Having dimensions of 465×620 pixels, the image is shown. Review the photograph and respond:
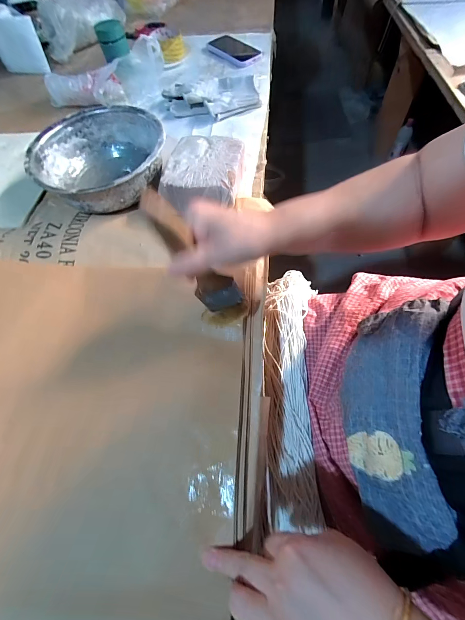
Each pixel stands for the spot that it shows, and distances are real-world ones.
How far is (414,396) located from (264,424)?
152 millimetres

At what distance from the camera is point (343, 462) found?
0.315 meters

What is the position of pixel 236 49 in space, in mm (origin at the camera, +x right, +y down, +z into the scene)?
(10, -705, 737)

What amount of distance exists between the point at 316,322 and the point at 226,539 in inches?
11.91

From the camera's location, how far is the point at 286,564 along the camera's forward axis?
0.655 feet

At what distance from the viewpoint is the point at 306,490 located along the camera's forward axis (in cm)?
35.7

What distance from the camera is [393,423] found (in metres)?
0.255

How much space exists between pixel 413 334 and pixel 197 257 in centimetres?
22.4

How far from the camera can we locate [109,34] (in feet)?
2.173

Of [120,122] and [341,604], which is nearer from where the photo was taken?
[341,604]

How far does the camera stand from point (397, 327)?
0.961 ft

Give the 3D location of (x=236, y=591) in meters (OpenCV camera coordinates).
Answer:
(0.003, 0.208, 0.207)

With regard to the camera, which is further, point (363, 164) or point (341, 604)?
point (363, 164)

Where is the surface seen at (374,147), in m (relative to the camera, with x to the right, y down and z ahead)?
(0.796, -0.909, 1.524)

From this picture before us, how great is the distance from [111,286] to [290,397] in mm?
303

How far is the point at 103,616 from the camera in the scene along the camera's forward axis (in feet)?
0.769

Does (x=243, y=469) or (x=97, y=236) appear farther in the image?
(x=97, y=236)

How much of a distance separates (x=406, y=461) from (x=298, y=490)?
168mm

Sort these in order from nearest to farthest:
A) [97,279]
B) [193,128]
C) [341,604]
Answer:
1. [341,604]
2. [97,279]
3. [193,128]

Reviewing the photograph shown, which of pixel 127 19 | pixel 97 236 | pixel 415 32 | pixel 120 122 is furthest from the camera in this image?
pixel 415 32

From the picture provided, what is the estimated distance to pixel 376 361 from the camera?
0.293 meters

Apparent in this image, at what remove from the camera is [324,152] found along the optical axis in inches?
64.02

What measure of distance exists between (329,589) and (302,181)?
169.4 centimetres
